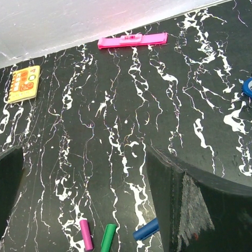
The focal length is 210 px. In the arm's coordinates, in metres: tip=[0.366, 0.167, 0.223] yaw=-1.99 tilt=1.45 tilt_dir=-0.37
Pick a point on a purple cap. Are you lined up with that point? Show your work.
Purple cap: pixel (85, 234)
Where the gripper would land if it went straight down: (138, 204)
Gap right in the picture ≈ -0.080 m
Gap up in the picture ≈ -0.038 m
Picture right, in the arm's axes = (cos(yaw), sin(yaw)) = (cos(-1.99), sin(-1.99)) = (-0.407, -0.913)
Picture up, in the arm's axes = (-sin(yaw), cos(yaw)) = (0.913, -0.407)
Move = gap right * picture right + gap up * picture up = -0.080 * (-0.407, -0.913) + (-0.038) * (0.913, -0.407) = (-0.002, 0.089) m
Goal = tip + move = (0.366, 0.167) + (-0.002, 0.089) = (0.364, 0.256) m
Length of the move = sqrt((-0.002)^2 + 0.089^2) = 0.089 m
Lined up (within 0.02 m)? 0.089 >= 0.02, so no
